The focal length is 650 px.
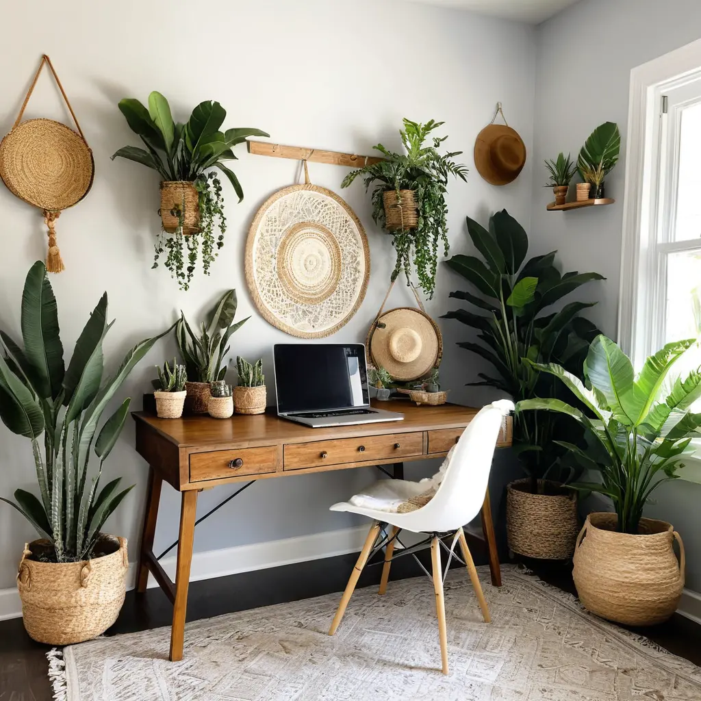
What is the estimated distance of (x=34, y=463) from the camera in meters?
2.54

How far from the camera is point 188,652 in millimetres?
2242

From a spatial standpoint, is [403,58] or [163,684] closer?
[163,684]

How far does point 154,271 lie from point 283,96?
977mm

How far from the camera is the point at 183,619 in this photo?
219cm

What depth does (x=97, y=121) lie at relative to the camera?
2588mm

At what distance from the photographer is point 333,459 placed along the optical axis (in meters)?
2.37

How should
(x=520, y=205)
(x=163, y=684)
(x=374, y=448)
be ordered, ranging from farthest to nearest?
(x=520, y=205)
(x=374, y=448)
(x=163, y=684)

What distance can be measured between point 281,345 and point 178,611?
1118mm

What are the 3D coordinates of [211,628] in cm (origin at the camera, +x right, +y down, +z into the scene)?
(-52, 103, 241)

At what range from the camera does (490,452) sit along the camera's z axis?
2.20 metres

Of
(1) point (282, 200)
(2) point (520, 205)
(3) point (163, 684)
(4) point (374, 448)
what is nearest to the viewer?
(3) point (163, 684)

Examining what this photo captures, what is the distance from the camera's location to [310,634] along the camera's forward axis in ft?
7.79

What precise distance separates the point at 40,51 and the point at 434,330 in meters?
2.07

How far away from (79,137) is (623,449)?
96.5 inches

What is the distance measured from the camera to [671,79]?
8.88ft

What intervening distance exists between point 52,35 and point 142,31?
34 cm

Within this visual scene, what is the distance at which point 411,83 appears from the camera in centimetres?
320

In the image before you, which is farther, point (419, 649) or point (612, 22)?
point (612, 22)

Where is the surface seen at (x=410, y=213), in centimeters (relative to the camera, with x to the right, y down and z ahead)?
(27, -62, 295)

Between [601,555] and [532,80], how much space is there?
2465mm

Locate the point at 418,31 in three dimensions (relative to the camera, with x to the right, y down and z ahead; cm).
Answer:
(34, -157, 320)

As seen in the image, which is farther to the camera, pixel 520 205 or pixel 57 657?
pixel 520 205
